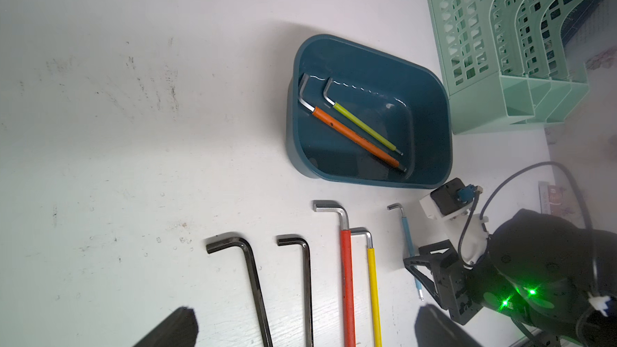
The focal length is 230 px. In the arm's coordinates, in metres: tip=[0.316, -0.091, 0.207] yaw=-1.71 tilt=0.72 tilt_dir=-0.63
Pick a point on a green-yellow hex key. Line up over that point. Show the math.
Green-yellow hex key: at (338, 107)
Where the gripper would land: (244, 255)
Offset right in the picture ~ 0.124 m
Offset up in the picture ~ 0.190 m
Picture right, in the arm's axes = (cos(yaw), sin(yaw)) = (cos(-1.71), sin(-1.71)) = (-0.139, -0.990)
Picture up, in the arm's axes = (-sin(yaw), cos(yaw)) = (0.990, -0.139)
Move = offset right * picture right + offset up * picture up = 0.124 * (-0.139, -0.990) + 0.190 * (0.990, -0.139) = (0.171, -0.149) m
Goal = tip + move = (0.316, -0.091) + (0.171, -0.149) = (0.487, -0.240) m
Distance to move = sqrt(0.171**2 + (-0.149)**2) = 0.227 m
Already lined up (within 0.02 m)? 0.227 >= 0.02, so no
